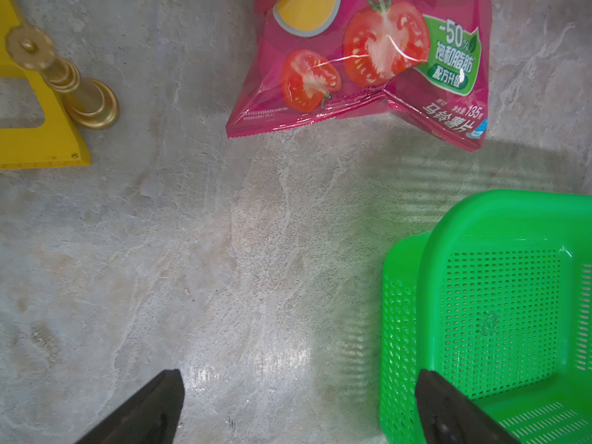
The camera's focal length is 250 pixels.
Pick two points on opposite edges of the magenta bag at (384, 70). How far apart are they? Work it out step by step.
Real size ~ 16.4 cm
Edge pixels: (252, 66), (488, 74)
Size in pixels = sqrt((488 - 252)**2 + (74 - 66)**2) = 236 px
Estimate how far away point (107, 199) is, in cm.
18.2
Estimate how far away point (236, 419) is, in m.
0.22
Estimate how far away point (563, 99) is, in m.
0.33
